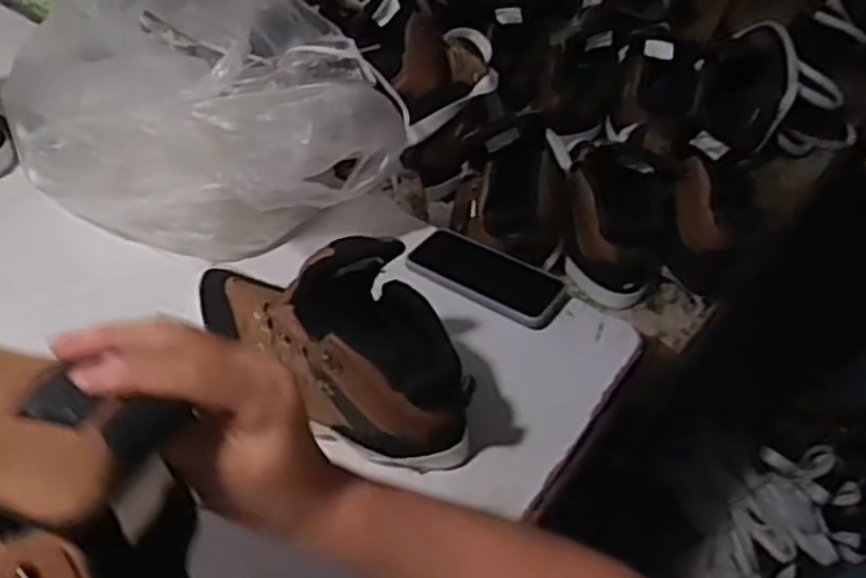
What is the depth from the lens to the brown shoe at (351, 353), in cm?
65.2
